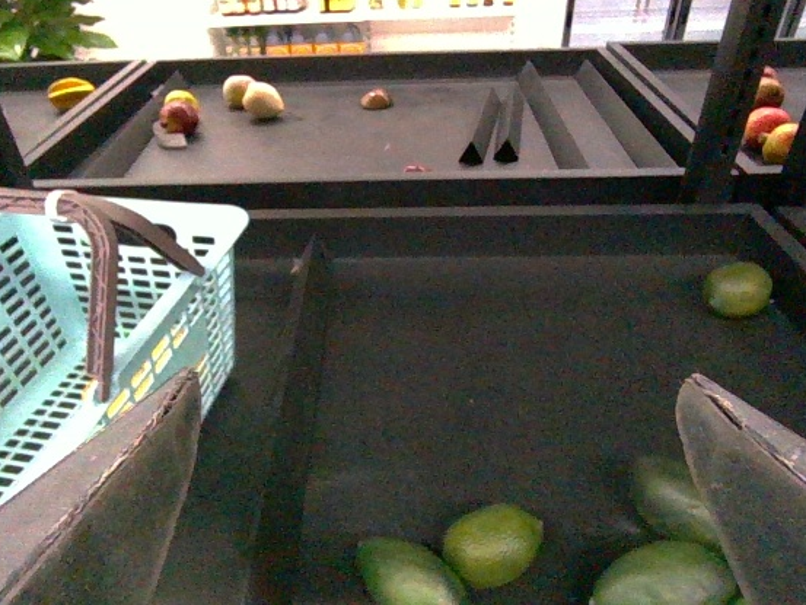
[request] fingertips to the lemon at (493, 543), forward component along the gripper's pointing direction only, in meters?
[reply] 0.201
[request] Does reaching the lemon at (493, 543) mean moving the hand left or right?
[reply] right
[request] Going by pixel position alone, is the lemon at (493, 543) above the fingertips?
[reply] no
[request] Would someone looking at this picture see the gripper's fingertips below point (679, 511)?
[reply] no
